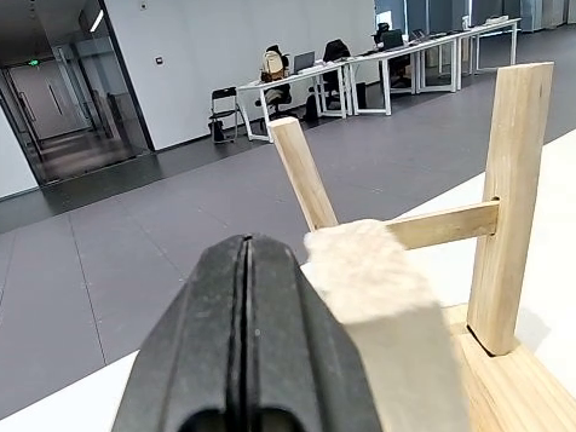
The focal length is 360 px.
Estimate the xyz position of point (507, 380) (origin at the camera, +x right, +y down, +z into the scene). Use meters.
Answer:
(0.169, 0.127, 0.285)

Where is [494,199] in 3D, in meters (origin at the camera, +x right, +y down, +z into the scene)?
(0.147, -0.012, 0.271)

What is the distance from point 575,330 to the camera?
0.35m

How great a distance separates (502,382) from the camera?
0.28 metres

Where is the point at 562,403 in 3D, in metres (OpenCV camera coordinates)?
(0.195, 0.134, 0.264)

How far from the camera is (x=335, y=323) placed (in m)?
0.07

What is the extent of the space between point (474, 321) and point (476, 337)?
15mm

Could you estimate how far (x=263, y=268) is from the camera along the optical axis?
7.3cm

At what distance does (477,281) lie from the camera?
31.0 cm

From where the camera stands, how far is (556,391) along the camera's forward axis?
10.79 inches

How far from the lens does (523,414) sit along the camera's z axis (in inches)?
10.15

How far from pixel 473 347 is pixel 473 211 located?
0.13 metres

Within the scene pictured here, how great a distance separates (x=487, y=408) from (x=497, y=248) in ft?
0.38

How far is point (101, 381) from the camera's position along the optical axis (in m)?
0.40

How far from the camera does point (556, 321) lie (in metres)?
0.37

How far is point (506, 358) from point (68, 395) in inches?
17.24

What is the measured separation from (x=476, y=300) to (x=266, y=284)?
30.3 cm
